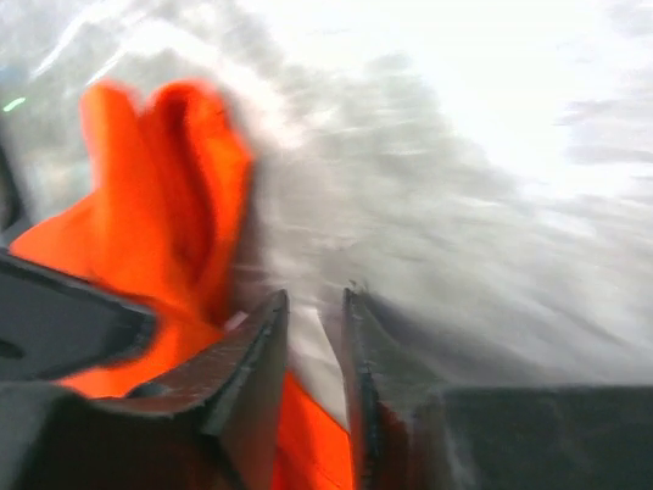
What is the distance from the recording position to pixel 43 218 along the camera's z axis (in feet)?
1.250

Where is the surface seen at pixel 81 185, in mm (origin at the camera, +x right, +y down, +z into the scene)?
(-155, -37, 301)

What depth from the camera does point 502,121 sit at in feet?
0.341

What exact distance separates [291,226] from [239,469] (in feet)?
0.287

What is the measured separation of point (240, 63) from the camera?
16.3cm

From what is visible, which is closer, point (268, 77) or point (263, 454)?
point (263, 454)

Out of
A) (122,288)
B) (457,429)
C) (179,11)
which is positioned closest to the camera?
(457,429)

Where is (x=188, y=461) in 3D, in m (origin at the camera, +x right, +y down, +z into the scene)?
(-0.018, 0.028, 0.062)

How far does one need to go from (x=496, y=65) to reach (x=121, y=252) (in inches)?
4.83

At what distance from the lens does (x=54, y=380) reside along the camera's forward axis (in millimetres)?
134

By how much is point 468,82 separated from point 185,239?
0.359 ft

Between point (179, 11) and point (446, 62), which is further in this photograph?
point (179, 11)

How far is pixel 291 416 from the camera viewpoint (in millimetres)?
180

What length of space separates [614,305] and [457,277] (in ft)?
0.118

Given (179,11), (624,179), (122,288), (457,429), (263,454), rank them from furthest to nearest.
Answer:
(179,11)
(122,288)
(263,454)
(624,179)
(457,429)

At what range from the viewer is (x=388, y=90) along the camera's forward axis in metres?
0.123

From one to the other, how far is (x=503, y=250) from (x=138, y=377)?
11.6cm

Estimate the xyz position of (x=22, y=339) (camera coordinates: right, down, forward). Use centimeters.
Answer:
(-8.5, 2.6, 13.3)

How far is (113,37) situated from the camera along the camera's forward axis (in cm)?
22.4

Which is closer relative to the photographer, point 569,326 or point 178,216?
point 569,326

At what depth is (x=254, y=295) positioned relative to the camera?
0.623ft

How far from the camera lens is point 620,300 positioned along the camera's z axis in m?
0.095
